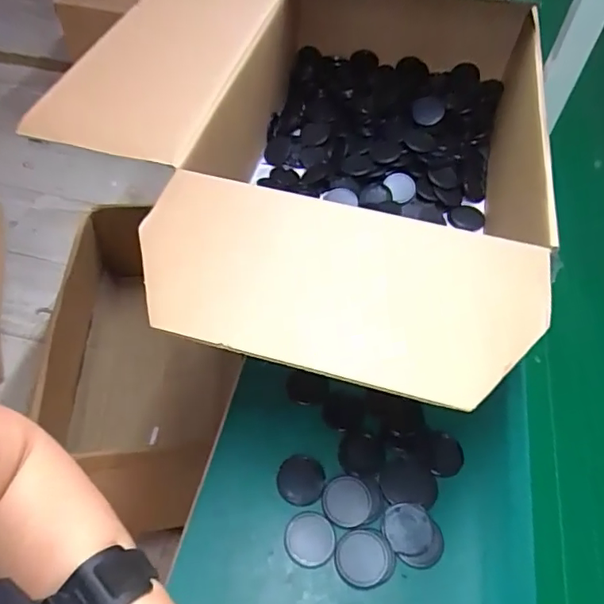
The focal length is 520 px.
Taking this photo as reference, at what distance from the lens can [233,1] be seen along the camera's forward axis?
3.253 feet

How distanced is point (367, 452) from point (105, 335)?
823mm

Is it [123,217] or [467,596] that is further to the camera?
[123,217]

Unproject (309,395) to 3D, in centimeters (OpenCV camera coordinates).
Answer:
(0.9, 11.1, 61.9)

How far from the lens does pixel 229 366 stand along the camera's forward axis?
3.835 ft

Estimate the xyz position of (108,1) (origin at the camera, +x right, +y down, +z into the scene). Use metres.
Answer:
(-0.673, -1.042, 1.802)

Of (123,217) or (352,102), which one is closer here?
(352,102)

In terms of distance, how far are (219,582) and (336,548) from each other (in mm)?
119

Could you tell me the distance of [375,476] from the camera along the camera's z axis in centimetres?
57.5

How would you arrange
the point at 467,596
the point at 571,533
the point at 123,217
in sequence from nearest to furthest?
the point at 467,596 → the point at 571,533 → the point at 123,217

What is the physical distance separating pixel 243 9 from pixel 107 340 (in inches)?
30.20

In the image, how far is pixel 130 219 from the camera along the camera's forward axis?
1.31 m

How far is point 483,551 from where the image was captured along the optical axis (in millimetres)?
537

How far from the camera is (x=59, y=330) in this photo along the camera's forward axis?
121.6 cm

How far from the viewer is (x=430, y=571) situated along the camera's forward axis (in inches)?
20.48

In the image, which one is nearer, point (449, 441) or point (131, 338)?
point (449, 441)

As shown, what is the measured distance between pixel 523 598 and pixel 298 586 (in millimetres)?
216

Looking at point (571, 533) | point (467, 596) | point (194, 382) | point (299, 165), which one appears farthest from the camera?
point (194, 382)

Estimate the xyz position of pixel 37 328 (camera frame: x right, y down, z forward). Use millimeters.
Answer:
(-779, 80, 1520)

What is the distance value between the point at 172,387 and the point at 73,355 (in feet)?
0.84

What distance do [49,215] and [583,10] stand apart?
163.4cm

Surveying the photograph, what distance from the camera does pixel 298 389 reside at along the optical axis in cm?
62.0

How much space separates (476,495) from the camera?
568 millimetres
